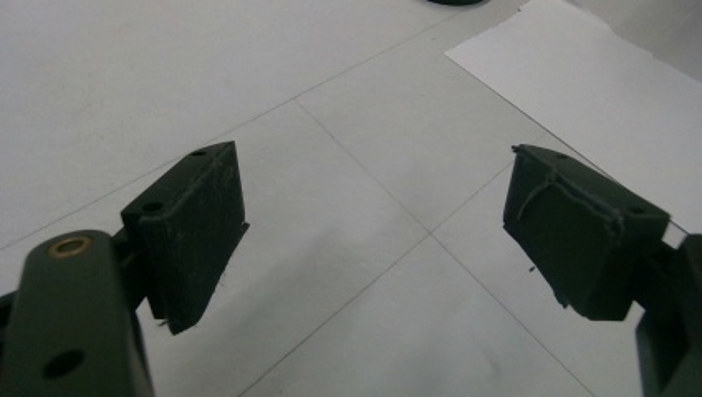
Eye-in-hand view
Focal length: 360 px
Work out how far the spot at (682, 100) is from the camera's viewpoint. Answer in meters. 0.200m
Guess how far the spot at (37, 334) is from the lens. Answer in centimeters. 4.8cm
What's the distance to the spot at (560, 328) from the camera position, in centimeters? 13.0cm
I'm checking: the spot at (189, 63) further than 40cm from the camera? No
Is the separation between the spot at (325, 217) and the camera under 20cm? Yes
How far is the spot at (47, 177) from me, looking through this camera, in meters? 0.142m
